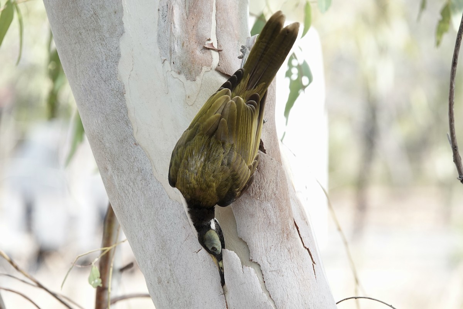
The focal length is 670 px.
Question: How wide should I open the fingers to get around the eucalyptus leaf at (296, 81)? [cm]
Answer: approx. 3.1 centimetres

Question: Tell me the width of the thin branch at (343, 241) in the real world. [cm]
Answer: approx. 0.5 centimetres

Question: between the olive-green bird at (227, 137) and the eucalyptus leaf at (296, 81) which is further from camera
Answer: the eucalyptus leaf

